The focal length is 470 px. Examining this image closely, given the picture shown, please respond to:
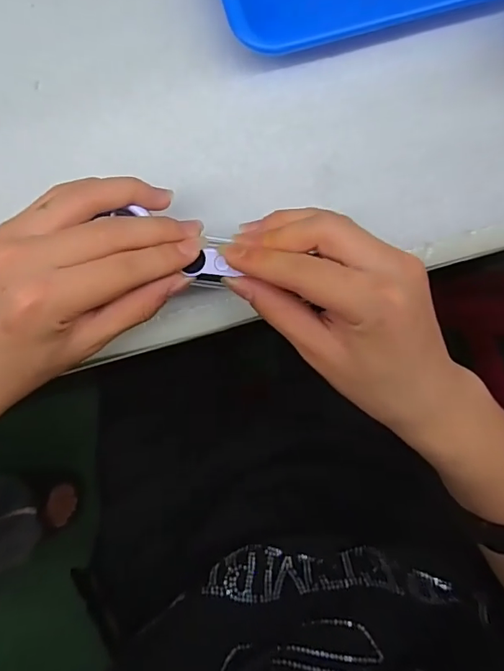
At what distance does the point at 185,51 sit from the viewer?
0.296 meters

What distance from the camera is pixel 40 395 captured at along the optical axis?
0.985m

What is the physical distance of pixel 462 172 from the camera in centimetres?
33.2

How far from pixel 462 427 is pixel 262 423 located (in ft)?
0.761

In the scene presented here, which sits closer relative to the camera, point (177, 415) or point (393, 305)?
point (393, 305)

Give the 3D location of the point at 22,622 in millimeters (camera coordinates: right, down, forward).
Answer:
(-430, 508, 986)

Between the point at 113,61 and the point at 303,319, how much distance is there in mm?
224

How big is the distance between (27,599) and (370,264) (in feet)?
3.387

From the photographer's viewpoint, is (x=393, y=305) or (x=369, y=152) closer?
(x=393, y=305)

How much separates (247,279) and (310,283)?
0.040m

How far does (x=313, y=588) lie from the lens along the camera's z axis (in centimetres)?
37.0

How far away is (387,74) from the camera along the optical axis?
32.0cm

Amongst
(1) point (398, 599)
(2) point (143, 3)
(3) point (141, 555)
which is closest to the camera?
(2) point (143, 3)

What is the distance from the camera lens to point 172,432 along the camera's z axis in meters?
0.487

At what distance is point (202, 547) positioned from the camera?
1.530 feet

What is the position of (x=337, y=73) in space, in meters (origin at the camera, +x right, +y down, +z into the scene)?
(0.063, -0.192, 0.314)

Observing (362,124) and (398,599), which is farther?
(398,599)

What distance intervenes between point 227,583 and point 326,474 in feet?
0.454

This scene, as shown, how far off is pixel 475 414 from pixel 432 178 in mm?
160

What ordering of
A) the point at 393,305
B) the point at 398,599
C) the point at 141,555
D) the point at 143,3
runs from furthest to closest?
the point at 141,555 > the point at 398,599 > the point at 143,3 > the point at 393,305

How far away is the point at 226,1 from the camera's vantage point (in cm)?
27.7

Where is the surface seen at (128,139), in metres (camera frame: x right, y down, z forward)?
(-0.085, -0.138, 0.302)

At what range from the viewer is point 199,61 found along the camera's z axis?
0.299m
